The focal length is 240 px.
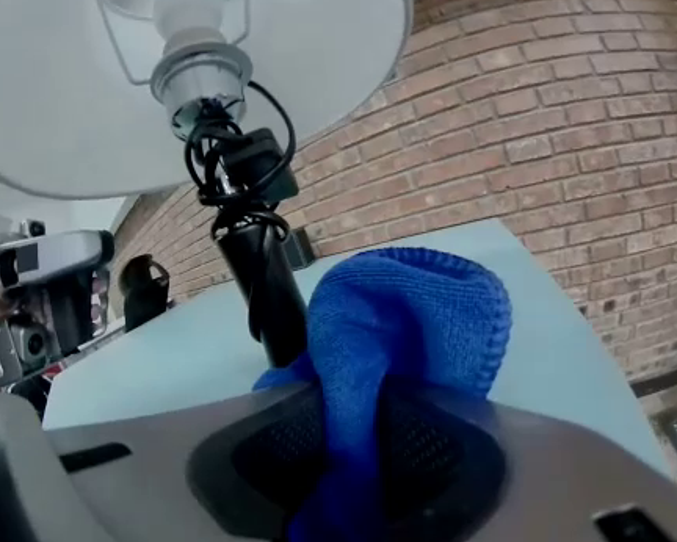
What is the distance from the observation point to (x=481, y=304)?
8.0cm

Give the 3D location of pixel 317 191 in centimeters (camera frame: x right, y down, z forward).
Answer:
(-7.0, -25.7, 74.4)

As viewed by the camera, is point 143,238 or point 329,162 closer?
point 329,162

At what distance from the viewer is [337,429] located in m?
0.09

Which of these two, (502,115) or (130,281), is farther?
(130,281)

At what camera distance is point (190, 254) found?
121.7 centimetres

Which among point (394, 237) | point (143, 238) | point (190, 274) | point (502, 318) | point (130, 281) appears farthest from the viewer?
point (143, 238)

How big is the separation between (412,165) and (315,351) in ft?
2.04

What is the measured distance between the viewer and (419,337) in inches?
3.66

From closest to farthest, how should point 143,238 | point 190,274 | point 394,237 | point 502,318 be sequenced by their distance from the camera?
1. point 502,318
2. point 394,237
3. point 190,274
4. point 143,238

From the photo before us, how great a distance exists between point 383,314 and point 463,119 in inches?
24.88

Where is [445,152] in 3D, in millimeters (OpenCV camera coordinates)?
(276, -307, 539)

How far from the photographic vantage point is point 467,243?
428mm

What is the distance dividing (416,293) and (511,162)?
62.0 centimetres

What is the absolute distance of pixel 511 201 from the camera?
1.663ft

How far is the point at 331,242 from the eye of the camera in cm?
78.8

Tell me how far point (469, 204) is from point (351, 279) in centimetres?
59.8

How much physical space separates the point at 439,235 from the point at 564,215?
0.35 metres

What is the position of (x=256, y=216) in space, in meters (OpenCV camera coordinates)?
(-0.044, -0.029, 0.121)

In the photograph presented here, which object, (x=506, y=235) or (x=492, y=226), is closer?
(x=506, y=235)

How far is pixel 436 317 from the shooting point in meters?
0.09

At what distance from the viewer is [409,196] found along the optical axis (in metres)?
0.62

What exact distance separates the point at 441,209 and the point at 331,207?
1.102 ft
